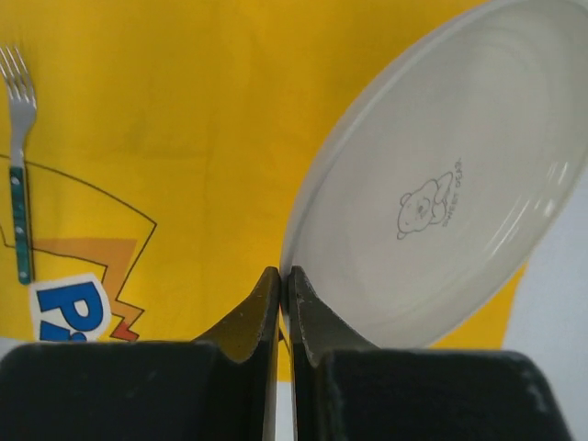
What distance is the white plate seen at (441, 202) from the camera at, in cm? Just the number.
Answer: 18.5
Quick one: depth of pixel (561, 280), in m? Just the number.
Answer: 0.310
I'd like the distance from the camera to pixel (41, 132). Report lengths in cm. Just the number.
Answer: 31.3
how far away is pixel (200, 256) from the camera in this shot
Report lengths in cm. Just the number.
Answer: 33.0
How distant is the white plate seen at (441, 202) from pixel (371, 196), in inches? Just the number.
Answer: 1.9
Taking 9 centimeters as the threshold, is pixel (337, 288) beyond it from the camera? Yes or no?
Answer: Yes.
